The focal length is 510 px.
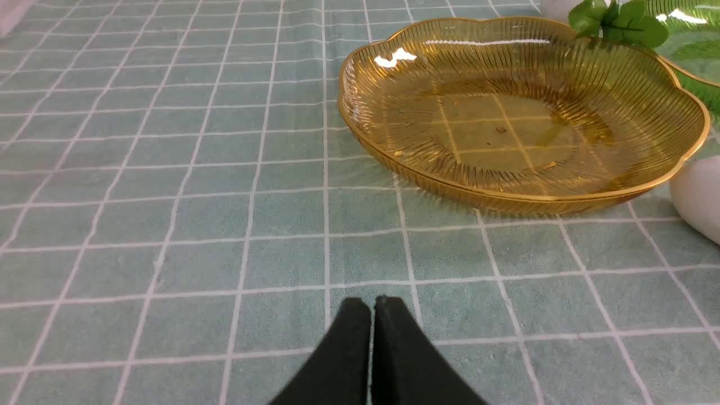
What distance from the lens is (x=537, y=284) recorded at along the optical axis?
277 millimetres

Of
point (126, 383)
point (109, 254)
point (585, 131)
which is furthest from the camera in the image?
point (585, 131)

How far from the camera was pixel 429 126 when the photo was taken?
15.48 inches

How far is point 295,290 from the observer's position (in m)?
0.276

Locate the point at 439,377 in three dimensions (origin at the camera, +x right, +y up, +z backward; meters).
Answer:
(0.012, -0.027, -0.081)

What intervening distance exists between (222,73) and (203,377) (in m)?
0.309

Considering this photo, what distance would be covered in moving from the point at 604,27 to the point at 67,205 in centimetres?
41.6

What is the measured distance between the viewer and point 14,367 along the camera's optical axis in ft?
0.799

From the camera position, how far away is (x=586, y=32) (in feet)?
1.346

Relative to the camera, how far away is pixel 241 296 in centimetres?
27.4

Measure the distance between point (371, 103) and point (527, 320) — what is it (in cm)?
20.6

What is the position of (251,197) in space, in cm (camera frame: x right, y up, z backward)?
(-7.3, 0.8, -33.3)

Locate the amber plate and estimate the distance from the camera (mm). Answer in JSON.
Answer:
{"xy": [680, 141], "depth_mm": 338}

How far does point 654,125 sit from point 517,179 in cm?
11.8

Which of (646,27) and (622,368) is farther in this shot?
(646,27)

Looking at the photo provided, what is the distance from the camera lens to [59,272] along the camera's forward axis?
28.8 centimetres

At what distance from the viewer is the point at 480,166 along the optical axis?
355 mm

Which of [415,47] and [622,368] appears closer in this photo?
[622,368]
